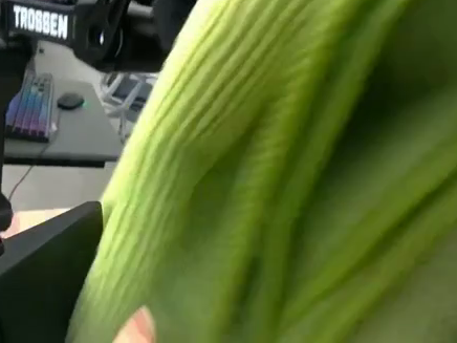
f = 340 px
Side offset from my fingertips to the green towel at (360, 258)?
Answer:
2.2 centimetres to the right
